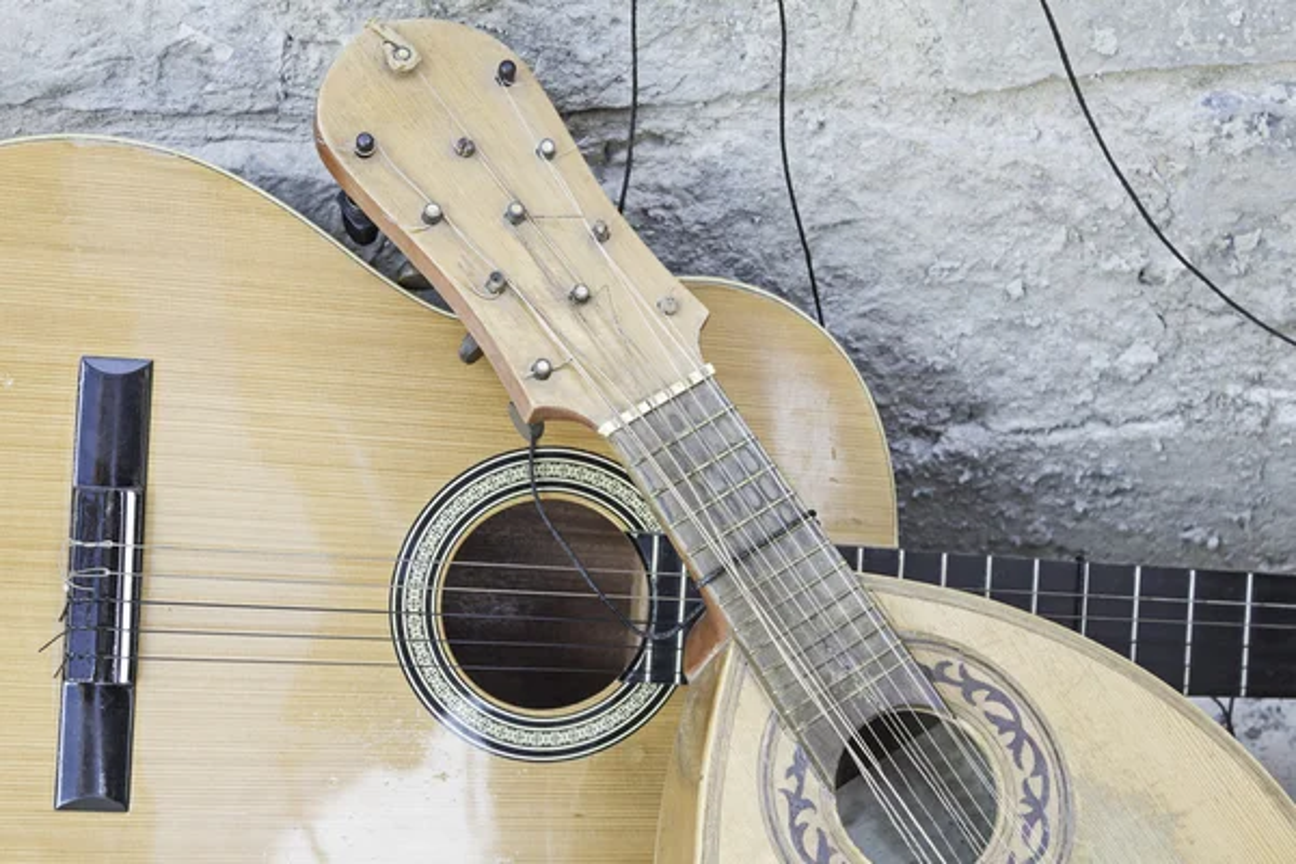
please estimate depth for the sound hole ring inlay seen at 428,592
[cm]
96.4
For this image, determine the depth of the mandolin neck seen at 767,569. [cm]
91.1
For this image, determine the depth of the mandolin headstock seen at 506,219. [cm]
92.7
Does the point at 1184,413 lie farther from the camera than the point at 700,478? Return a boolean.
true
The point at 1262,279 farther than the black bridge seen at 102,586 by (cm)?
19.2
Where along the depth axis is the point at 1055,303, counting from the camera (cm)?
112.0
